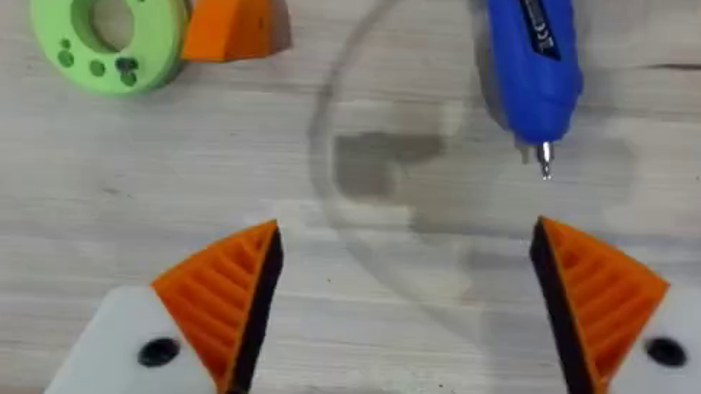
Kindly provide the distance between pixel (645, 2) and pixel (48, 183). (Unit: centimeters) roughly 40.7 cm
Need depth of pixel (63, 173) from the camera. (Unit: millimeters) roughly 384 mm
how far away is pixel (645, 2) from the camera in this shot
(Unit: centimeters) roughly 30.5 cm
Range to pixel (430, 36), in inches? roughly 12.9 in
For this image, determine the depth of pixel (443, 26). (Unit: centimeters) roughly 32.4 cm
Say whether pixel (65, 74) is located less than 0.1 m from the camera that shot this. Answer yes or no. no
